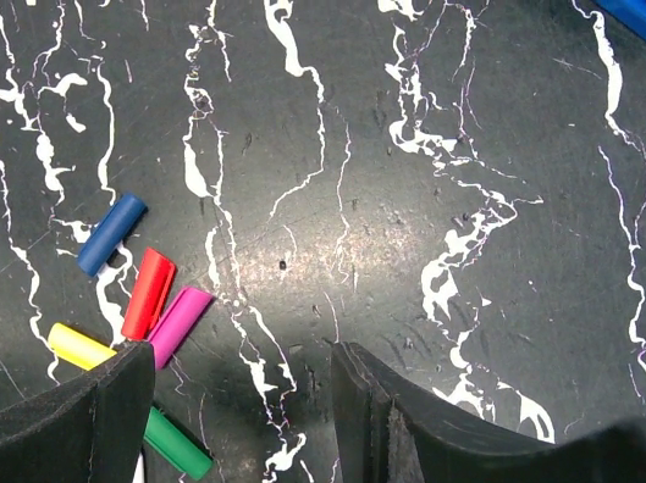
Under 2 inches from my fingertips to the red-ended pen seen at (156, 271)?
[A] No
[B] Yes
A

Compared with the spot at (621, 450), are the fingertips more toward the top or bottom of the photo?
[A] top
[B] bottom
A

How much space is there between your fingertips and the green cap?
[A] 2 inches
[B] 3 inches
B

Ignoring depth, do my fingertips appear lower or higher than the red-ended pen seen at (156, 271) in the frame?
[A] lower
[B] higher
A

